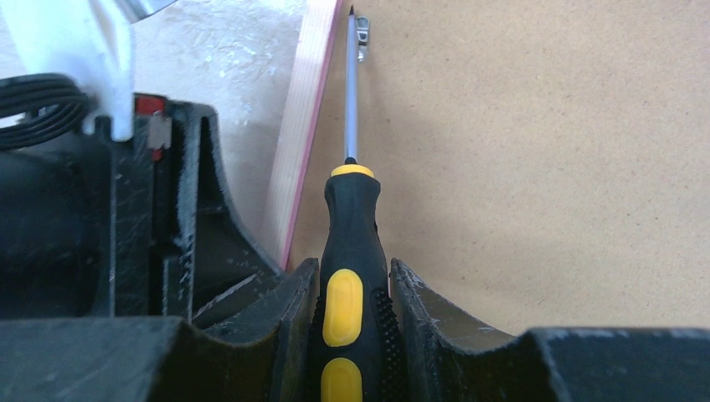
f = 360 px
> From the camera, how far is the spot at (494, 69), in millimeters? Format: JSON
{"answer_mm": 183}
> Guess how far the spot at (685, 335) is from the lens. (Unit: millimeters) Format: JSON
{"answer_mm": 33}
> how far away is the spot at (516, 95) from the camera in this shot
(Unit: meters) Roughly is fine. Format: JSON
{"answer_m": 0.18}
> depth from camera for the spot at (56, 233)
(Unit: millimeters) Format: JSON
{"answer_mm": 97}
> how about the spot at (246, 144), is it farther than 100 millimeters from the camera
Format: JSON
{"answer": true}
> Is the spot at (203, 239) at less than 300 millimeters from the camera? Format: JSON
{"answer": true}
